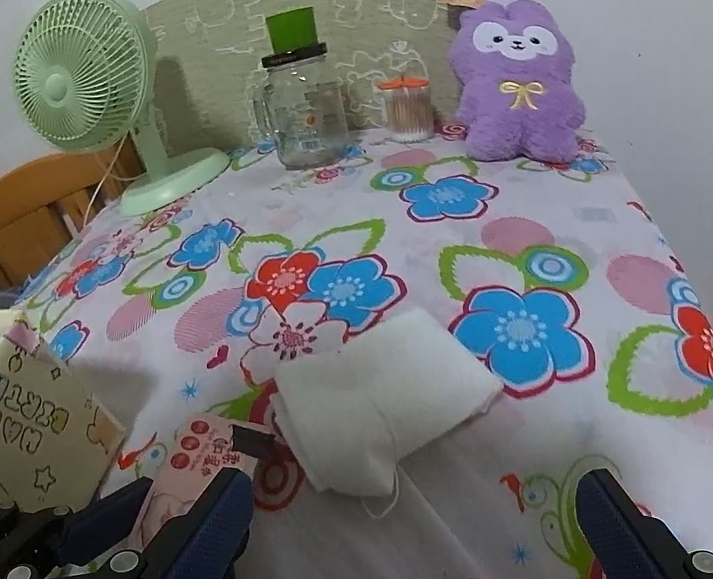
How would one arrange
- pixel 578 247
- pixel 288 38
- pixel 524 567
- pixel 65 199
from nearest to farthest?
pixel 524 567 < pixel 578 247 < pixel 288 38 < pixel 65 199

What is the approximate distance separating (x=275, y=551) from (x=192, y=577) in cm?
8.9

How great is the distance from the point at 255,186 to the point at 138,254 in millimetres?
151

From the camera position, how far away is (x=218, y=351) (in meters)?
0.252

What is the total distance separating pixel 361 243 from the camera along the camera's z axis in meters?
0.317

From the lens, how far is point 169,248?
0.395 metres

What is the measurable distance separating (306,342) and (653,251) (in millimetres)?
251

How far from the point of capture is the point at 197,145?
0.644 metres

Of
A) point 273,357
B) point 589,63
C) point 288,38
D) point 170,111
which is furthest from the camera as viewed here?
point 170,111

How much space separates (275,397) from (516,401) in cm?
11.4

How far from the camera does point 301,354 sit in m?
0.232

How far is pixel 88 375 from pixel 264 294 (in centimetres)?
15.1

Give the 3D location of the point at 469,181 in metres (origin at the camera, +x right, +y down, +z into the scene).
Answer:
(0.102, -0.103, 0.377)

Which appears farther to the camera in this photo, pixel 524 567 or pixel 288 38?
pixel 288 38

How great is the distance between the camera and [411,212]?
0.343 m

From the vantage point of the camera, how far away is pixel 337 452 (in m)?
0.151

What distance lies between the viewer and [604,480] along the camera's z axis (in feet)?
0.286

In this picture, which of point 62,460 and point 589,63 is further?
point 589,63

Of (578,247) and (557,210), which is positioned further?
(557,210)

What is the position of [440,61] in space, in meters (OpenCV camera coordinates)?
(0.098, -0.306, 0.494)

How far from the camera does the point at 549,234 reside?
0.287 m

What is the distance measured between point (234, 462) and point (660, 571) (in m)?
0.157

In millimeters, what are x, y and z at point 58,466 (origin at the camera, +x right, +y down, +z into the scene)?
(-155, 79, 160)
